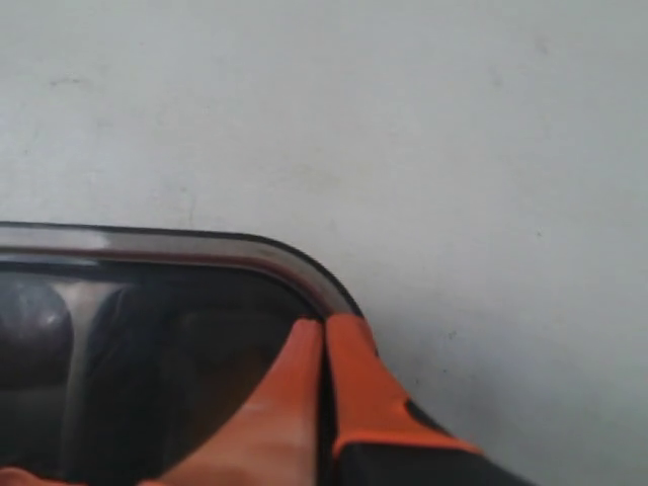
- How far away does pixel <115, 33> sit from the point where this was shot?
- about 23.4 cm
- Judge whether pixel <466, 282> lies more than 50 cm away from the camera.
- no
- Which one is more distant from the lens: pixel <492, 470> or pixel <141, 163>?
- pixel <141, 163>
